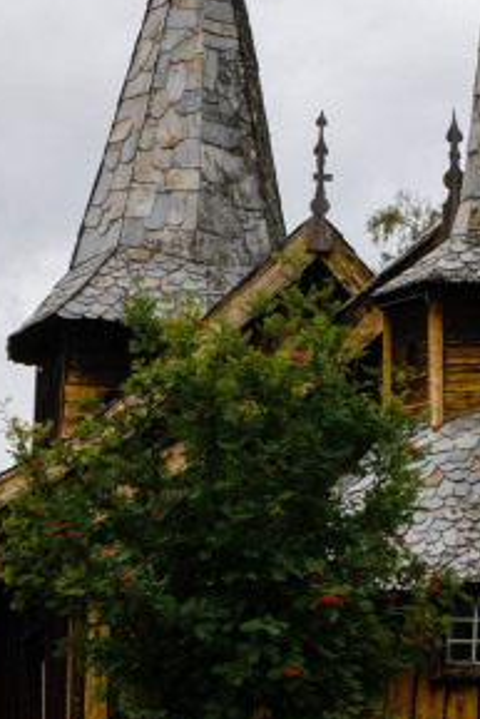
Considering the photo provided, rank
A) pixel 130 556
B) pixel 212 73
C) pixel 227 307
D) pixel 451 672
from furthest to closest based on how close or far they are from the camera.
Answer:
1. pixel 212 73
2. pixel 227 307
3. pixel 451 672
4. pixel 130 556

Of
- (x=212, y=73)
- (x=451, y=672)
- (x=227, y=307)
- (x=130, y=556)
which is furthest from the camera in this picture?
(x=212, y=73)

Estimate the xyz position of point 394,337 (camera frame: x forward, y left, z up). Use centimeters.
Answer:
(2280, -163, 24)

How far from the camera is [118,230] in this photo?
92.1ft

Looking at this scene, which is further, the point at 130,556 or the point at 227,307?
the point at 227,307

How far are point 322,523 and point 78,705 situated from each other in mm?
7286

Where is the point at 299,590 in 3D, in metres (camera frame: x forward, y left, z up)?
(15.53, -0.43, -1.66)

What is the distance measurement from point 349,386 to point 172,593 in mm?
2131

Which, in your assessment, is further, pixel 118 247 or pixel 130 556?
pixel 118 247

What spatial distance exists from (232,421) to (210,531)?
0.81 meters

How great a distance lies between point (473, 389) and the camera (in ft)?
71.5

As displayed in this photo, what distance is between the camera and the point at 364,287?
24.6 m

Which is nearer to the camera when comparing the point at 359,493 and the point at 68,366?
the point at 359,493

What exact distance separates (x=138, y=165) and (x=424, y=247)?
5.07 m

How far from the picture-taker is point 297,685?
15436mm

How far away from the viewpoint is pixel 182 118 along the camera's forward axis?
29163mm

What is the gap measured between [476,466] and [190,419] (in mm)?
5698

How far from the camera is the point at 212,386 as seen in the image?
15.8m

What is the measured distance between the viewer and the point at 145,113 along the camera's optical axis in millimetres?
29337

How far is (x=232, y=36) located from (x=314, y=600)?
15930mm

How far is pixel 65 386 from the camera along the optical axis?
1038 inches

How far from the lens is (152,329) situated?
1694cm

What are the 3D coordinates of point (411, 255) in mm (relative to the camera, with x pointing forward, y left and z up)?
(25250, -2014, 1226)
